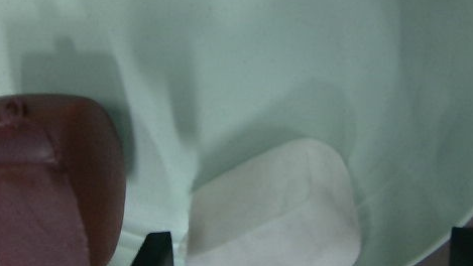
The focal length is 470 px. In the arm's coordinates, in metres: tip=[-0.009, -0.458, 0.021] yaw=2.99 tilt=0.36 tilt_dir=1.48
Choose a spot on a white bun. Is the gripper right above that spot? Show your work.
White bun: at (275, 222)
Where the gripper would land: (308, 243)
Offset right in the picture ≈ -0.011 m
Offset up in the picture ≈ 0.022 m
Picture right, in the arm's axes = (cos(yaw), sin(yaw)) = (cos(2.99), sin(2.99)) = (-0.989, 0.151)
Picture up, in the arm's axes = (-sin(yaw), cos(yaw)) = (-0.151, -0.989)
Move = offset right × picture right + offset up × picture up = -0.011 × (-0.989, 0.151) + 0.022 × (-0.151, -0.989) = (0.008, -0.023) m
New position = tip + move = (-0.009, -0.458) + (0.008, -0.023) = (-0.001, -0.481) m
Distance to move = √(0.008² + (-0.023)²) = 0.024 m
Lined up (within 0.02 m)? 0.024 ≥ 0.02, so no
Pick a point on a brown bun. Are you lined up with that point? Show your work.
Brown bun: at (42, 186)
Where the gripper would land: (308, 243)
Offset right in the picture ≈ -0.074 m
Offset up in the picture ≈ 0.042 m
Picture right, in the arm's axes = (cos(yaw), sin(yaw)) = (cos(2.99), sin(2.99)) = (-0.989, 0.151)
Picture up, in the arm's axes = (-sin(yaw), cos(yaw)) = (-0.151, -0.989)
Move = offset right × picture right + offset up × picture up = -0.074 × (-0.989, 0.151) + 0.042 × (-0.151, -0.989) = (0.067, -0.053) m
New position = tip + move = (-0.009, -0.458) + (0.067, -0.053) = (0.058, -0.511) m
Distance to move = √(0.067² + (-0.053)²) = 0.085 m
Lined up (within 0.02 m)? 0.085 ≥ 0.02, so no
